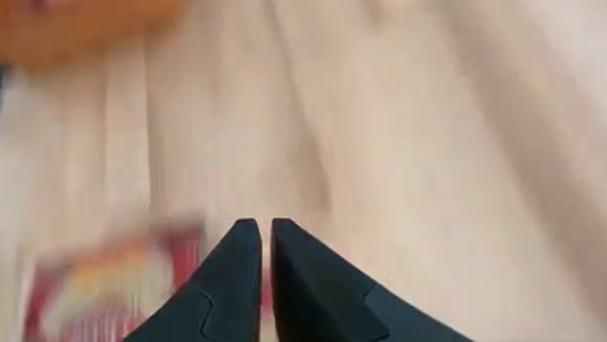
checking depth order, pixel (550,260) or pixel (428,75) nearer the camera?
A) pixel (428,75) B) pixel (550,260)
B) pixel (550,260)
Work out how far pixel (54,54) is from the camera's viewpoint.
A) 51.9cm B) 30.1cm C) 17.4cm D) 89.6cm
A) 51.9cm
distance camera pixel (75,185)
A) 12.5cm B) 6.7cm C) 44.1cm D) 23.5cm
C) 44.1cm
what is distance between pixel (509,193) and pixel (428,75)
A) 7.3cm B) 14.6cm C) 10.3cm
C) 10.3cm
